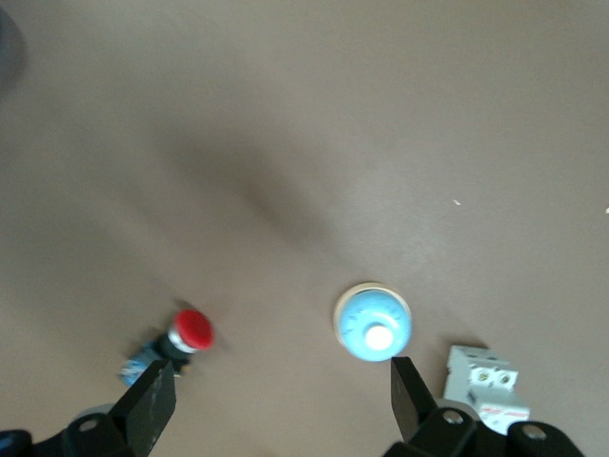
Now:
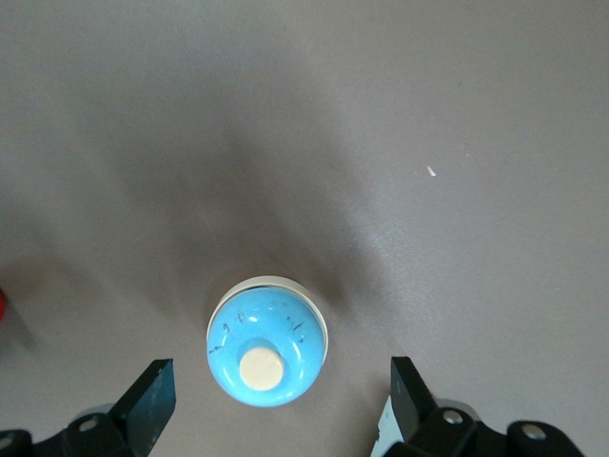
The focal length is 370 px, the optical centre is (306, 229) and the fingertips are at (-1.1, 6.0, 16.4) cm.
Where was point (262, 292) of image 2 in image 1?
[368, 294]
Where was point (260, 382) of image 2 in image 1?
[379, 345]
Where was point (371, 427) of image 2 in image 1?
[443, 366]
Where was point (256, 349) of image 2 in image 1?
[373, 328]
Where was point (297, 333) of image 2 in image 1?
[394, 314]
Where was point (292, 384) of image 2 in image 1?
[396, 344]
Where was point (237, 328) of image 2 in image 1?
[360, 318]
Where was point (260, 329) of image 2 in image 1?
[373, 316]
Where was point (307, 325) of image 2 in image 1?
[399, 309]
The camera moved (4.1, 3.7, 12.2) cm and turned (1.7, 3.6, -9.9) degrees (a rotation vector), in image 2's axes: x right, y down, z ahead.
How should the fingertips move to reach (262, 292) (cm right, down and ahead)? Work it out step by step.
Same point in image 1: (368, 294)
Lens distortion: small
Corrected for the turn = (368, 294) rotated by (-1.7, -3.6, 9.9) degrees = (332, 312)
Parallax in x = 332 - 262 = 70 px
Pixels from centre = 332 - 306 = 26 px
Depth = (focal length * move right - pixels from centre * move ahead) / parallax = (370 * 4.1 - 26 * 12.2) / 70 = (1517 - 317.2) / 70 = 1199.8 / 70 = 17.1 cm
Right of the camera = (x - centre x) * depth / focal length = (262 - 306) * 17.1 / 370 = -2.0 cm
Down from the camera = (y - centre y) * depth / focal length = (292 - 229) * 17.1 / 370 = 2.9 cm
Offset = (right, down, depth) - fingertips = (-2.0, 2.9, 17.1) - (-1.1, 6.0, 16.4) = (-0.9, -3.1, 0.7) cm
If I closed now, would that point be between the fingertips? no
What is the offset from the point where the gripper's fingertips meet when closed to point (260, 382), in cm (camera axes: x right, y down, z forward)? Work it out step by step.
Same point in image 1: (379, 345)
Lens distortion: small
Corrected for the turn = (379, 345) rotated by (-1.7, -3.6, 9.9) degrees = (334, 365)
Parallax in x = 334 - 260 = 74 px
Pixels from centre = 334 - 306 = 28 px
Depth = (focal length * move right - pixels from centre * move ahead) / parallax = (370 * 4.1 - 28 * 12.2) / 74 = (1517 - 341.6) / 74 = 1175.4 / 74 = 15.9 cm
Right of the camera = (x - centre x) * depth / focal length = (260 - 306) * 15.9 / 370 = -2.0 cm
Down from the camera = (y - centre y) * depth / focal length = (382 - 229) * 15.9 / 370 = 6.6 cm
Offset = (right, down, depth) - fingertips = (-2.0, 6.6, 15.9) - (-1.1, 6.0, 16.4) = (-0.9, 0.6, -0.5) cm
If I closed now, would that point be between the fingertips? yes
